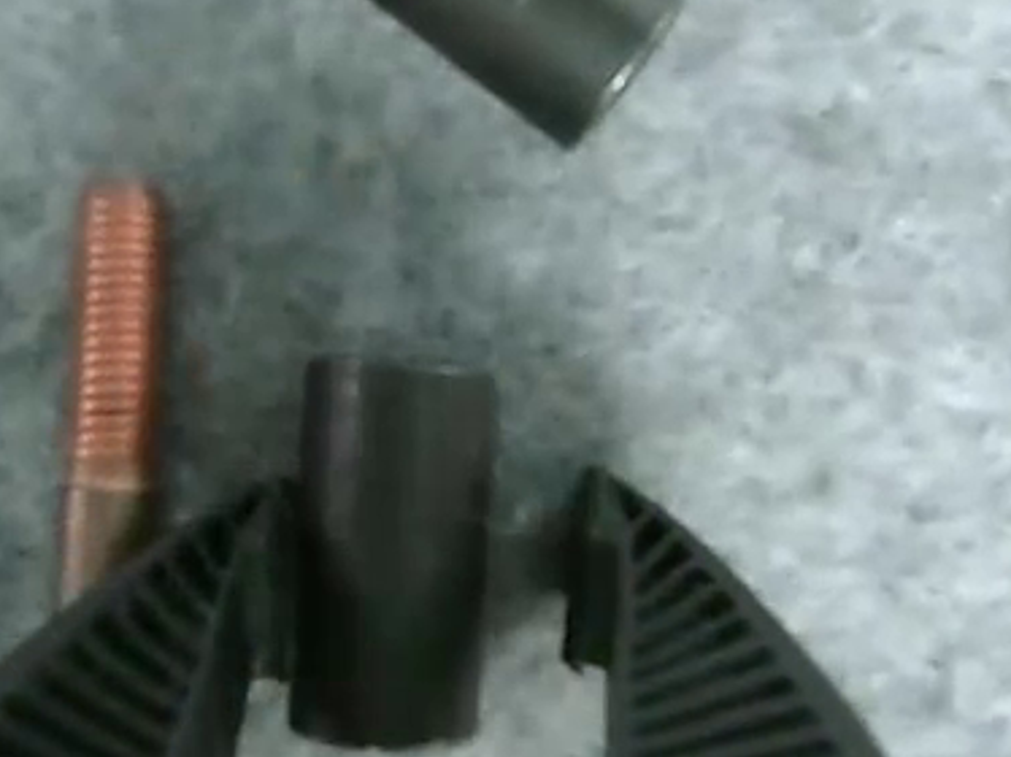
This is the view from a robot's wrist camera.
Tell me how wide the dark sleeve is.
1.7 cm
Measure the dark sleeve for me, longest side.
Best guess, 3.4 cm.
Could you estimate how far the threaded bolt is from the camera?
The depth is 11.7 cm.
